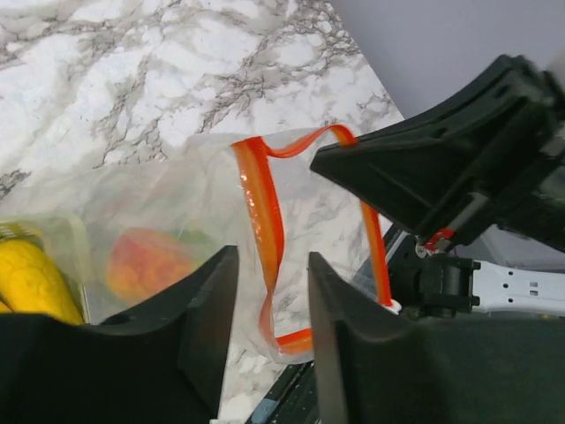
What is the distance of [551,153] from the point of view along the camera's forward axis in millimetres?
146

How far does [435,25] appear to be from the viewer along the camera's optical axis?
56.6 centimetres

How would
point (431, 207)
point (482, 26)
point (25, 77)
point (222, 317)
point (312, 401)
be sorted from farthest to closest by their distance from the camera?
point (482, 26) > point (312, 401) > point (25, 77) > point (431, 207) > point (222, 317)

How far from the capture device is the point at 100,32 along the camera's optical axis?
1.344ft

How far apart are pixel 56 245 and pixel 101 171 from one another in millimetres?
93

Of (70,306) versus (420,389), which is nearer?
(420,389)

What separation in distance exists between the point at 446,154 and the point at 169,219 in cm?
32.3

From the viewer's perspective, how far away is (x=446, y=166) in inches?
7.59

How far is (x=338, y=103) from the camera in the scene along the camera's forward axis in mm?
591

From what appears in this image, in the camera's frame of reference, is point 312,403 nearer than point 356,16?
Yes

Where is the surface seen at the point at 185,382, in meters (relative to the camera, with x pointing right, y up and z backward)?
(-0.022, -0.036, -0.075)

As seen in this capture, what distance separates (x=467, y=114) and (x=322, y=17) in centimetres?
52.7

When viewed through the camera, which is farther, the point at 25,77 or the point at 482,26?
the point at 482,26

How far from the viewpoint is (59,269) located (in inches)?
13.08

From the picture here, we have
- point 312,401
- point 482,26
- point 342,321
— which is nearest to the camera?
point 342,321

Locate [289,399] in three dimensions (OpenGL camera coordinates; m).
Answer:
(0.006, -0.247, -0.463)

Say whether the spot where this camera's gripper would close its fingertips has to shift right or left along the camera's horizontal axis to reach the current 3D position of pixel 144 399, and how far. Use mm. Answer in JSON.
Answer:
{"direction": "left", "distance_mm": 19}

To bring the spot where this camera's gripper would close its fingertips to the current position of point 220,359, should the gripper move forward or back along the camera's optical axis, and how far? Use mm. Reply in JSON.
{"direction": "back", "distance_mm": 37}

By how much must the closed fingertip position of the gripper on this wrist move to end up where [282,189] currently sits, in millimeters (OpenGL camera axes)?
(3, 58, -358)

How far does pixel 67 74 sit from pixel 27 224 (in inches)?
7.56

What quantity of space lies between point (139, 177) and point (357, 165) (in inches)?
11.46

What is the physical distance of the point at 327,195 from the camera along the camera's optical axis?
547 mm

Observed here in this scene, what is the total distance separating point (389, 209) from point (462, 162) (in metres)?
0.052

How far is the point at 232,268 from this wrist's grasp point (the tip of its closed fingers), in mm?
20

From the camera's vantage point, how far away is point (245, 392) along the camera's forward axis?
43.2 cm

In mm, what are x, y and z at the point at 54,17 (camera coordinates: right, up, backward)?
(-261, 225, -387)

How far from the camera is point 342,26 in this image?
0.628 m
